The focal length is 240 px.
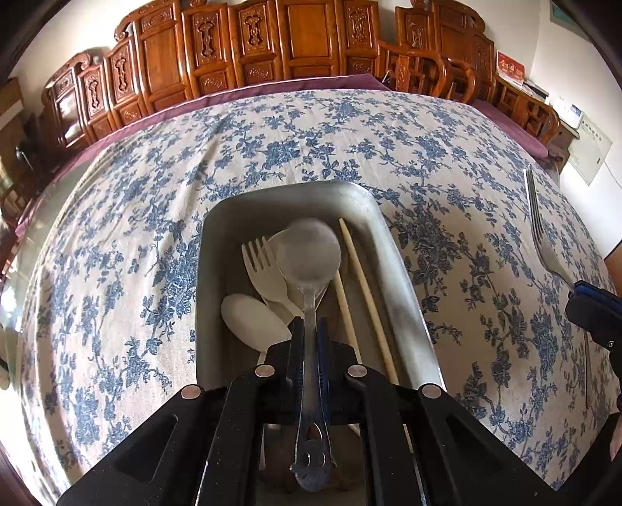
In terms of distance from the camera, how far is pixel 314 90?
1.442ft

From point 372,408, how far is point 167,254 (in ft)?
0.737

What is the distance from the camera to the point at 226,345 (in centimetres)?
14.9

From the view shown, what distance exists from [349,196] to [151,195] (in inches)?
10.35

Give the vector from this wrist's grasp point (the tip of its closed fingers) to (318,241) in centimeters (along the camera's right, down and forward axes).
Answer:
(0.5, -5.0, 1.9)

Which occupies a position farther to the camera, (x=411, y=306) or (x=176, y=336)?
(x=176, y=336)

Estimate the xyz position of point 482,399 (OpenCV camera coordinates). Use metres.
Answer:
(0.134, 0.105, 0.128)

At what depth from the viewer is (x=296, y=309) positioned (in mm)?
160

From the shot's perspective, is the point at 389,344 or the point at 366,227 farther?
the point at 366,227

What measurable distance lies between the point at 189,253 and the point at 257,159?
0.506ft

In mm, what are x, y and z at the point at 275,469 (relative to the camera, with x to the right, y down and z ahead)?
(-24, 134, 113)

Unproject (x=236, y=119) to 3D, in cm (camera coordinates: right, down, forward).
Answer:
(-13.5, -26.5, 36.3)

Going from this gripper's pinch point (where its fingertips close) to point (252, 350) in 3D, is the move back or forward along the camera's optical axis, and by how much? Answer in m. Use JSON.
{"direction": "forward", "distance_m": 0.027}

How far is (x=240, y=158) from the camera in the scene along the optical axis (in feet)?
0.946

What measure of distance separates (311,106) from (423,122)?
0.214 meters

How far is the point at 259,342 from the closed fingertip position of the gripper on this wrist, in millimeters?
35

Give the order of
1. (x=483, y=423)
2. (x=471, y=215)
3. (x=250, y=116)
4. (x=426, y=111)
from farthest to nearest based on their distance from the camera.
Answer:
(x=426, y=111) > (x=250, y=116) > (x=471, y=215) > (x=483, y=423)

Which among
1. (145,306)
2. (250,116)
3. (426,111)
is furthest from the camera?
(426,111)

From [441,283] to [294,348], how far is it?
0.150m

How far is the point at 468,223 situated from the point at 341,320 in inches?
7.18

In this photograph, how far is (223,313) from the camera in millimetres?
151

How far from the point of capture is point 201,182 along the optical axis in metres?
0.266

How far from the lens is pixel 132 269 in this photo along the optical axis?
199mm

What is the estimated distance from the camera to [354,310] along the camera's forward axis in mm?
174

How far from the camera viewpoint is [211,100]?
2.498 feet

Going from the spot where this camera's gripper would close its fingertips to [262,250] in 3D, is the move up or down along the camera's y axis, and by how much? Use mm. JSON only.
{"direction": "up", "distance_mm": 46}

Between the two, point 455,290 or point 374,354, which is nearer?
point 374,354
